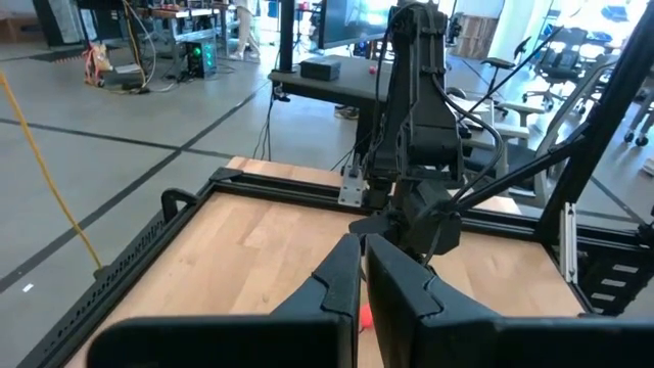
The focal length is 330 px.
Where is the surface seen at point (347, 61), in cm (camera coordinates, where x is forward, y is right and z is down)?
(143.4, 7.9, -54.5)

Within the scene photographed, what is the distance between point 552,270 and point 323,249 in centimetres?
44.0

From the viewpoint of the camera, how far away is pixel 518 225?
72.4 cm

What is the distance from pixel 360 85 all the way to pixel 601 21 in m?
4.500

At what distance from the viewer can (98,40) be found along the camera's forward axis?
14.107 ft

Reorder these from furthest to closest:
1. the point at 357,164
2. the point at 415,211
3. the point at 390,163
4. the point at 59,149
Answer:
the point at 59,149, the point at 357,164, the point at 390,163, the point at 415,211

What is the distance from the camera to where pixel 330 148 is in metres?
3.100

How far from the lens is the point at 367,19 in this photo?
3.796 feet

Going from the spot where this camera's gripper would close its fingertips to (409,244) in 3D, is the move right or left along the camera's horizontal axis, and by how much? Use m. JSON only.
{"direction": "right", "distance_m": 0.087}

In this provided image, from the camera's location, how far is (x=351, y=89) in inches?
42.71

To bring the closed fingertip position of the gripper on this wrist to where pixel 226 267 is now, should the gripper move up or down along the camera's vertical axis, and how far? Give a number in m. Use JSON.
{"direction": "down", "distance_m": 0.115}

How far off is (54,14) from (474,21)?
6092 millimetres

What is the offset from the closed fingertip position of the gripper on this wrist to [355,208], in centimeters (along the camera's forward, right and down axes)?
(61.0, 4.5, 2.6)

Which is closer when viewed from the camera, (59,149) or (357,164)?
(357,164)

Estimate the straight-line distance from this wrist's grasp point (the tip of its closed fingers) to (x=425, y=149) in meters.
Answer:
0.328

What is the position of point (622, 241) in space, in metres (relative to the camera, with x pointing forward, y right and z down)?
(0.696, 0.624, 0.116)

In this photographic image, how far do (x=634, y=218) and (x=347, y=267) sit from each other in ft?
10.970

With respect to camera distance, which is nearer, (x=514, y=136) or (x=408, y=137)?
(x=408, y=137)

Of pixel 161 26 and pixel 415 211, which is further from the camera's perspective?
pixel 161 26

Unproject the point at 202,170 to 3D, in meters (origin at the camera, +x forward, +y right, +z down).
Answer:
(2.576, -0.989, -0.134)

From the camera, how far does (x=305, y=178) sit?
823 millimetres

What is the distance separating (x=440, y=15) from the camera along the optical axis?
0.477 meters

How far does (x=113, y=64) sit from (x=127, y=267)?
15.910ft

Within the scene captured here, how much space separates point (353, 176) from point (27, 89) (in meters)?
4.648

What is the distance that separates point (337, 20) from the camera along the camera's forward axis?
100.3 cm

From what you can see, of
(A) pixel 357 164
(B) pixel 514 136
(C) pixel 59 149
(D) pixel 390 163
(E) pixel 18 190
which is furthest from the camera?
(C) pixel 59 149

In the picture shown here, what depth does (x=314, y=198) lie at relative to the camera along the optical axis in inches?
29.03
